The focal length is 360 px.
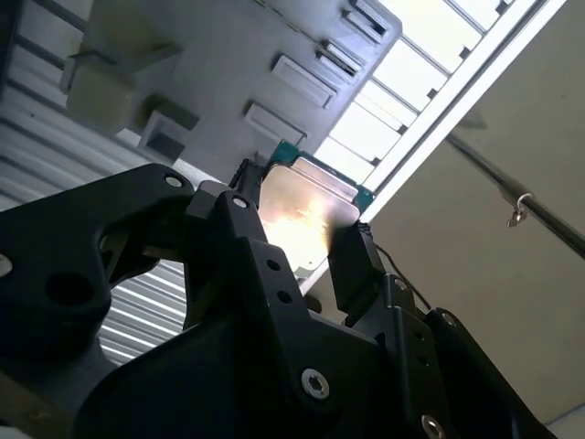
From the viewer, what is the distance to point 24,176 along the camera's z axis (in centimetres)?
36.4

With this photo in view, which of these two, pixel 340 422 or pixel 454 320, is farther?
pixel 454 320

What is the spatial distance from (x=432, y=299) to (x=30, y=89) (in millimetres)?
1572

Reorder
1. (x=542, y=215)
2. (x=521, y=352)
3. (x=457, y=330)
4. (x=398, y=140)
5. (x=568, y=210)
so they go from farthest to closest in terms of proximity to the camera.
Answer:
(x=521, y=352)
(x=568, y=210)
(x=542, y=215)
(x=398, y=140)
(x=457, y=330)

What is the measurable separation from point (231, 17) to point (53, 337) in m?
0.29

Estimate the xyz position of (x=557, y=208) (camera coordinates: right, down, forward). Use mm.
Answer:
(993, -40, 1338)

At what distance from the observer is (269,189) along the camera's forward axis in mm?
138

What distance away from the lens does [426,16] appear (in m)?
0.30

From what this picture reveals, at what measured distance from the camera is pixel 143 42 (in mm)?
297

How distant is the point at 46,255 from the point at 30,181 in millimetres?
379

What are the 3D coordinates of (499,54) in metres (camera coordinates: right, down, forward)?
(0.179, -0.142, 0.308)

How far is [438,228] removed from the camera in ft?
4.47

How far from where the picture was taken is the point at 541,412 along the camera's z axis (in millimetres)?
2085

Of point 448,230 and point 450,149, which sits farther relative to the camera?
point 448,230

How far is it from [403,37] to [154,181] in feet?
0.92

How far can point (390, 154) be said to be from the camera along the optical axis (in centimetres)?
35.8

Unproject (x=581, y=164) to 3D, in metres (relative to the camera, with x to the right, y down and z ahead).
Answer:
(1.013, -0.191, 1.250)

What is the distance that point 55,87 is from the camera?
31.9cm

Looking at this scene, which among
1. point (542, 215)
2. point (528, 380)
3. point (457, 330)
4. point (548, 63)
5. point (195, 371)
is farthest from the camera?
point (528, 380)

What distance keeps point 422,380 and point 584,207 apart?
5.437 ft

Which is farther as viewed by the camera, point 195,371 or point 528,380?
point 528,380

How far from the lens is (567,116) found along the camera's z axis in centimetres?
116.6

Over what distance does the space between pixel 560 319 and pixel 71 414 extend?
207.0cm
